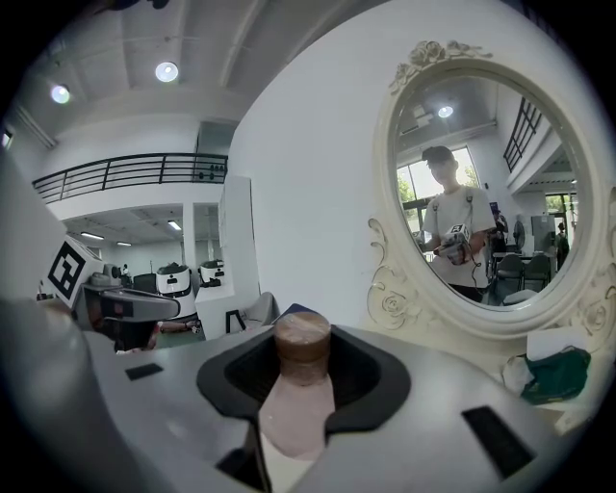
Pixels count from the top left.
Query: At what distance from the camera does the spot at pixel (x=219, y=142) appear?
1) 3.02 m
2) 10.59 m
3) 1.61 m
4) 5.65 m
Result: 1
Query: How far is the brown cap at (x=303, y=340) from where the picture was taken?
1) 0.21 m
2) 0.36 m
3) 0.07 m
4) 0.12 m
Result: 3
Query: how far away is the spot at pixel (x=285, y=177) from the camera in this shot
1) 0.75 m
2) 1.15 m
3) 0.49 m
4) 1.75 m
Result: 1
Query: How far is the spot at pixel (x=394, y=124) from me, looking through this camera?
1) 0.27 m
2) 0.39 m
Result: 1
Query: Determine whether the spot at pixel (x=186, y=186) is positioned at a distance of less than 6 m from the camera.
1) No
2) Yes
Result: 2
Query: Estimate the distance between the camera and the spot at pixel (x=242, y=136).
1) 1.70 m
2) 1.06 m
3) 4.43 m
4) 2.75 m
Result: 1
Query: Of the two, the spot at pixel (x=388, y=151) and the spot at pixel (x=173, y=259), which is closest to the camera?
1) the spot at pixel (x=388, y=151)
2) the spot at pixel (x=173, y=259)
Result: 1
